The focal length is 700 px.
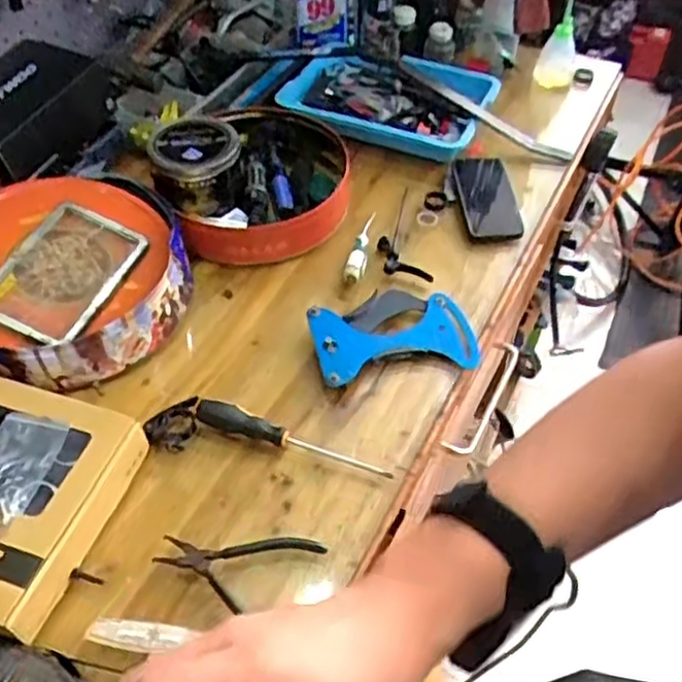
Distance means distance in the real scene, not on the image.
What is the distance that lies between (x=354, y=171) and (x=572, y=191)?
0.499m

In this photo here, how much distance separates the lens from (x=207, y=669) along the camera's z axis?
0.266 meters

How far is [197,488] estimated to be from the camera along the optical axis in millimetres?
742

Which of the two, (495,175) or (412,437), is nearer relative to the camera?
(412,437)

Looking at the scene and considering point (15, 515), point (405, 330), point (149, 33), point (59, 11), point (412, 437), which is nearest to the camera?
point (15, 515)

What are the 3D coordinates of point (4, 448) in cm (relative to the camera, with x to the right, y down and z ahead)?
(-33.2, 10.6, 69.6)

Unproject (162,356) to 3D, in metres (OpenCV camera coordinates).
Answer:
(-0.216, 0.019, 0.852)

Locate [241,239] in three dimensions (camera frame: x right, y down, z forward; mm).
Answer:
(-132, -135, 934)

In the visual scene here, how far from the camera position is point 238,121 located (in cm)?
109.0

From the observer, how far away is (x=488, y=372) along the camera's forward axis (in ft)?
3.492

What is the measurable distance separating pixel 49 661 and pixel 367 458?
35.3 centimetres

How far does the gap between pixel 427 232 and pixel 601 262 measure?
1.696m

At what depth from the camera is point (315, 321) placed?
2.814ft

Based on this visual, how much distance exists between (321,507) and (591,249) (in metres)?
1.946

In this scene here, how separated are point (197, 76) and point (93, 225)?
0.436 m

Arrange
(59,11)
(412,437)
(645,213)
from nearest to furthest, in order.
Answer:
(412,437), (59,11), (645,213)

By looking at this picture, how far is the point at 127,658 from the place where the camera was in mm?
627

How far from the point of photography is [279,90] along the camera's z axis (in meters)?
1.171

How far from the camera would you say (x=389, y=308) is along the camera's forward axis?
908 millimetres

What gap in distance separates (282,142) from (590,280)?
1.383 m

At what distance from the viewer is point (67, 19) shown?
1058 millimetres

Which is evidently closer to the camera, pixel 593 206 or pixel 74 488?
pixel 74 488

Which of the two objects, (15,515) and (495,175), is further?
(495,175)
